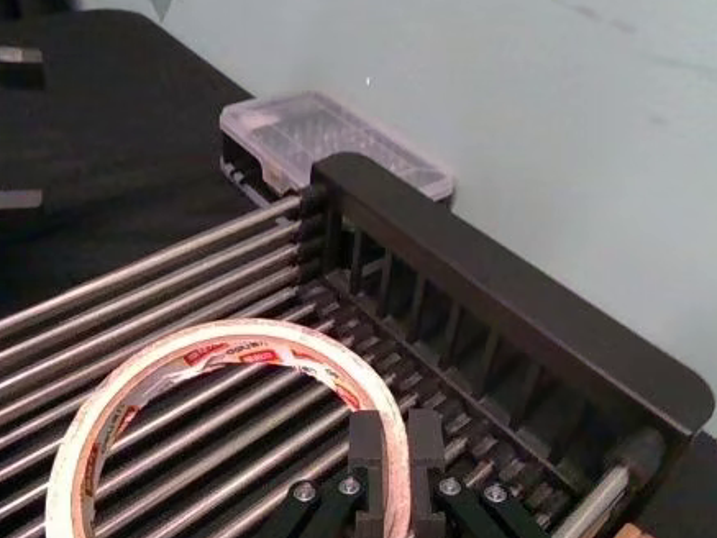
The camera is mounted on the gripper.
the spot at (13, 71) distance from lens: 285 mm
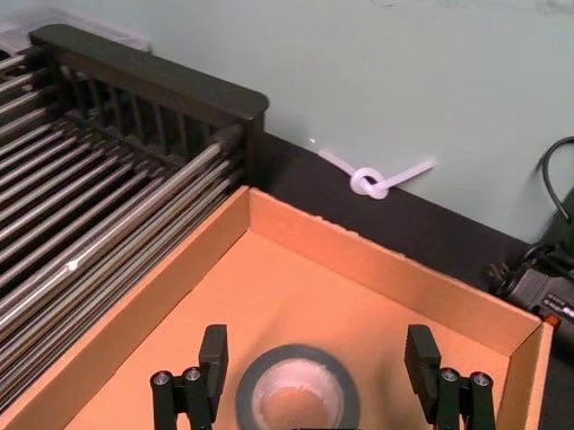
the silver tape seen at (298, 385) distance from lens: 239 mm
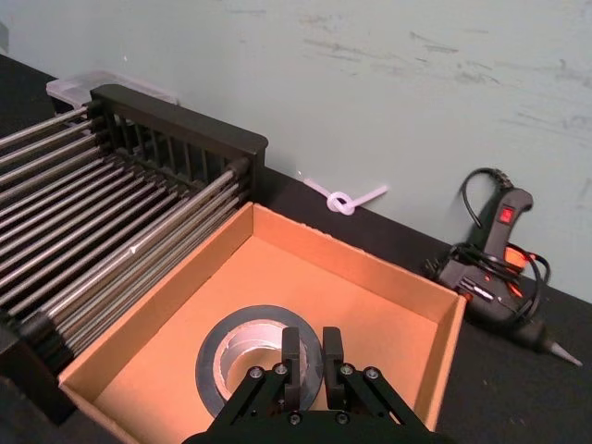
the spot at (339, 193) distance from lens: 399 mm
